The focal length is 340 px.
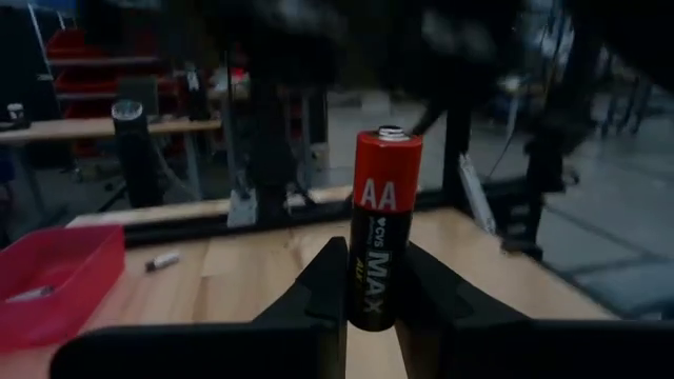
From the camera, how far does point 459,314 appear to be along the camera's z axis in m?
0.060

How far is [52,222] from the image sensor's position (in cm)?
262.1

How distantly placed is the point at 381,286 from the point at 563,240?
2.616m

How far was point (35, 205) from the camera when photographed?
8.802 feet

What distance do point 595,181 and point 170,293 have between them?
155.17 inches

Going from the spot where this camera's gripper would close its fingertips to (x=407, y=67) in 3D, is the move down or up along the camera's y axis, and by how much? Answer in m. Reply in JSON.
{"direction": "up", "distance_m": 0.071}

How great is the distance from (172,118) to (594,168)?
4189 mm

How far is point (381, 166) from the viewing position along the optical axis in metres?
0.075

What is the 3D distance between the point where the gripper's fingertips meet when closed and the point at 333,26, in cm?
9.2

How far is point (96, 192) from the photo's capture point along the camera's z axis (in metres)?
3.269

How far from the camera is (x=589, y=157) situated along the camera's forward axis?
160.67 inches

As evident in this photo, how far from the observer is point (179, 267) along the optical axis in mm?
514

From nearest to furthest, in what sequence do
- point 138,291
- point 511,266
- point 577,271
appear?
1. point 138,291
2. point 511,266
3. point 577,271

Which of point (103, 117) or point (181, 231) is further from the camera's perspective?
point (103, 117)

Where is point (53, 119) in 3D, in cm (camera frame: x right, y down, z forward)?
(-286.3, -73.2, 337.7)

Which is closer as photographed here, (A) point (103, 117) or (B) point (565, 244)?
(B) point (565, 244)

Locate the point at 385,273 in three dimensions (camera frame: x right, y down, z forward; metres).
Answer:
(0.011, 0.019, 0.082)

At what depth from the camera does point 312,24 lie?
0.138 metres

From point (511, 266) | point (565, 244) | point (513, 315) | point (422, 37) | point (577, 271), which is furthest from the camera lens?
point (565, 244)

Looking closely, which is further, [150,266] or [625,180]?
[625,180]

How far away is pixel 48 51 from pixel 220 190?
7.337ft

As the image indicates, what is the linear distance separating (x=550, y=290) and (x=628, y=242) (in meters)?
2.368

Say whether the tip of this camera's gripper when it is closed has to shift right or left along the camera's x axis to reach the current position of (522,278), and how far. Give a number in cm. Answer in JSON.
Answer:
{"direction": "right", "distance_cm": 24.2}

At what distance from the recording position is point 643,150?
14.202ft

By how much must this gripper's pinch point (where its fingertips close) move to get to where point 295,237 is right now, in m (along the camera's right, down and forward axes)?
(-0.087, 0.059, 0.487)

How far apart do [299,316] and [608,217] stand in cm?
320.4

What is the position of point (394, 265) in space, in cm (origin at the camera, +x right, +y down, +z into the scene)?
(1.3, 1.8, 8.2)
